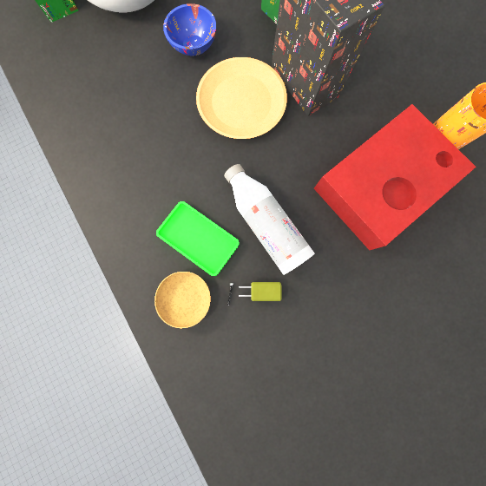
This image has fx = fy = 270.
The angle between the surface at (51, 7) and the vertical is 0°.
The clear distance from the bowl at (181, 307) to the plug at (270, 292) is 4.1cm.
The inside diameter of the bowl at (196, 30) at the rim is 7.8cm.
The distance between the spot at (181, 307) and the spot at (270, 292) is 13.4cm.
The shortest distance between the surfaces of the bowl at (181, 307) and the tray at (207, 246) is 1.3cm.
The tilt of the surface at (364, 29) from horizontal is 90°.
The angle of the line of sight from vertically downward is 9°.
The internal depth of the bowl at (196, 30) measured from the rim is 3.3cm.
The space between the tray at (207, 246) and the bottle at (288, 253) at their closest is 2.7cm.
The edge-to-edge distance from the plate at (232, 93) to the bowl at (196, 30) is 2.7cm.
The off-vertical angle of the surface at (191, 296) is 90°.
